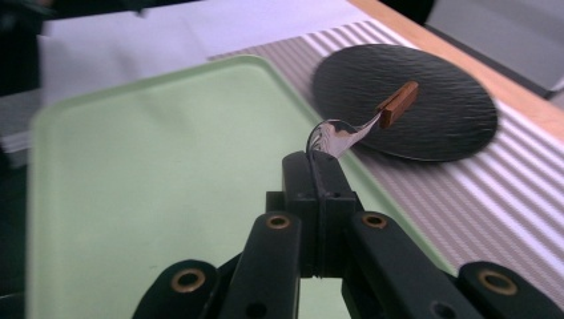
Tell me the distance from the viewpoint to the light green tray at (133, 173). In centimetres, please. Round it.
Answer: ~27 cm
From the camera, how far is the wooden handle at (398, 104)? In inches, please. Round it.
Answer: ~7 in
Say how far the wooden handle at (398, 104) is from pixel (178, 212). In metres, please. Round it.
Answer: ~0.19 m
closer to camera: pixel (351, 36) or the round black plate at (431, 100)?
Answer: The round black plate at (431, 100)
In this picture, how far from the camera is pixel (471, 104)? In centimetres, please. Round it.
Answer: ~33 cm
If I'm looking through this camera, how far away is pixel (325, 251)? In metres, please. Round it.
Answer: ~0.08 m
